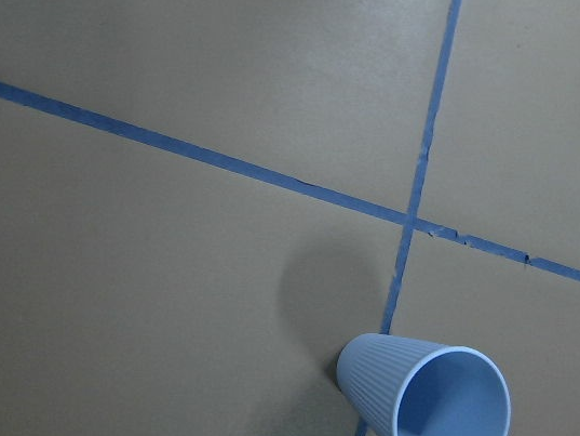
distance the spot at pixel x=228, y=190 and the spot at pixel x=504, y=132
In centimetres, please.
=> approx. 25.7 cm
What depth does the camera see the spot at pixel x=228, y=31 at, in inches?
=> approx. 14.3 in
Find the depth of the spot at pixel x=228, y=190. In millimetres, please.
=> approx. 362 mm
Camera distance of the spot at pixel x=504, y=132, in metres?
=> approx. 0.446 m
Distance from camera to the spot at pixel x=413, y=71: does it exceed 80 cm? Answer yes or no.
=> no
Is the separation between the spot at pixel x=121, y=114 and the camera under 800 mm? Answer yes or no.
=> yes
